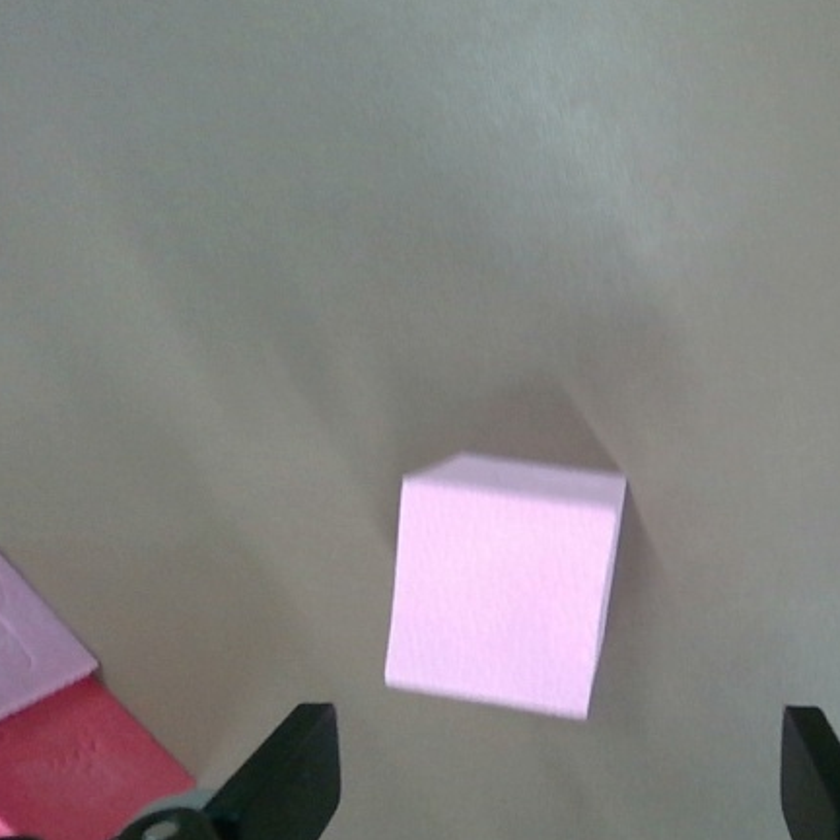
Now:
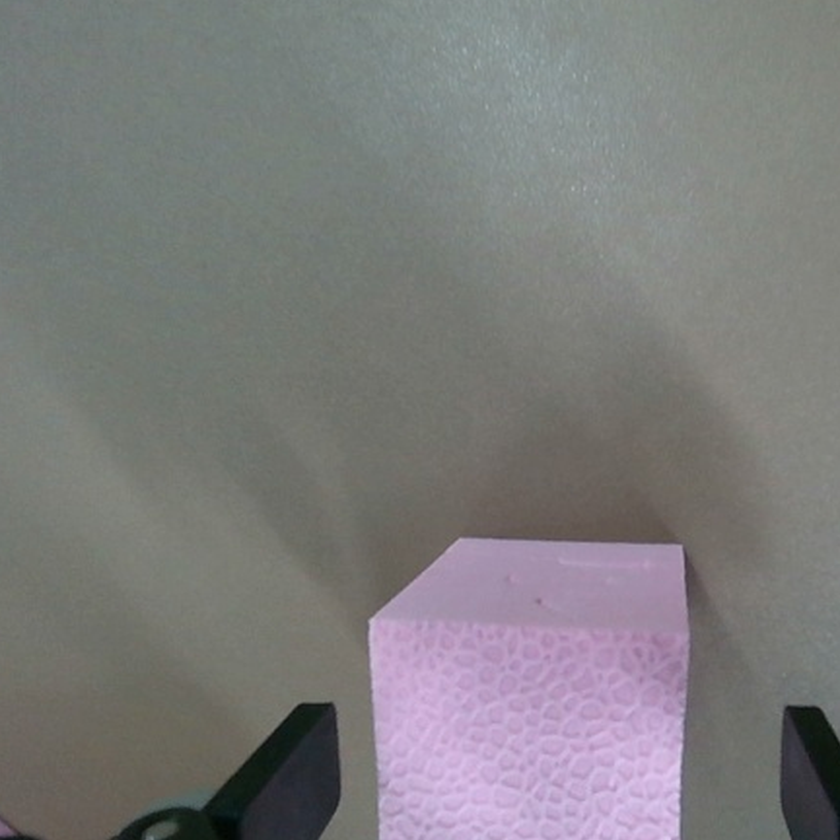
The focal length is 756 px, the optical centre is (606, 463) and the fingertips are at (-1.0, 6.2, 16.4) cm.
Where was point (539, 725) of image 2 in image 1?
[509, 565]
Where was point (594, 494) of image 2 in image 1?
[565, 433]
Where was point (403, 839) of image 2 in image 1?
[406, 637]
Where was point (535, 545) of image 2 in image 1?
[518, 465]
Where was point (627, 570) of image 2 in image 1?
[582, 484]
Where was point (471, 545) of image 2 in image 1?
[470, 459]
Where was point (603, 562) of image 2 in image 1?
[566, 479]
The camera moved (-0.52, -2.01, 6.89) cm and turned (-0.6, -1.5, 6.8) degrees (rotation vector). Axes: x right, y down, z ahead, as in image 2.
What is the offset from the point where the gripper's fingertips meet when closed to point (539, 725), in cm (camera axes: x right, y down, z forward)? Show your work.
Same point in image 1: (509, 565)
Lens distortion: small
With the camera's turn undone = (509, 565) rotated by (0.6, 1.5, -6.8) degrees = (541, 566)
Parallax in y = 566 - 725 = -159 px
Pixels from centre = 566 - 463 = 103 px
Depth = (focal length × move down - pixels from centre × move ahead) / parallax = (756 × (-2.01) - 103 × 6.89) / (-159) = (-1519.56 - 709.67) / (-159) = -2229.23 / (-159) = 14.0 cm
Right of the camera = (x - centre x) × depth / focal length = (539 - 606) × 14.0 / 756 = -1.2 cm
Down from the camera = (y - centre y) × depth / focal length = (725 - 463) × 14.0 / 756 = 4.9 cm
From the fingertips = (right, down, depth) - fingertips = (-1.2, 4.9, 14.0) - (-1.0, 6.2, 16.4) = (-0.2, -1.3, -2.4) cm
Is that point where the fingertips would close? maybe
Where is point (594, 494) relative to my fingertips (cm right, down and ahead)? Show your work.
Same point in image 1: (565, 433)
Lens distortion: small
With the camera's turn undone = (565, 433) rotated by (0.6, 1.5, -6.8) degrees = (581, 429)
Parallax in y = 429 - 494 = -65 px
Pixels from centre = 429 - 463 = -34 px
Depth = (focal length × move down - pixels from centre × move ahead) / parallax = (756 × (-2.01) - (-34) × 6.89) / (-65) = (-1519.56 - (-234.26)) / (-65) = -1285.3 / (-65) = 19.8 cm
Right of the camera = (x - centre x) × depth / focal length = (594 - 606) × 19.8 / 756 = -0.3 cm
Down from the camera = (y - centre y) × depth / focal length = (494 - 463) × 19.8 / 756 = 0.8 cm
From the fingertips = (right, down, depth) - fingertips = (-0.3, 0.8, 19.8) - (-1.0, 6.2, 16.4) = (0.7, -5.4, 3.4) cm
Is that point where the fingertips would close? no
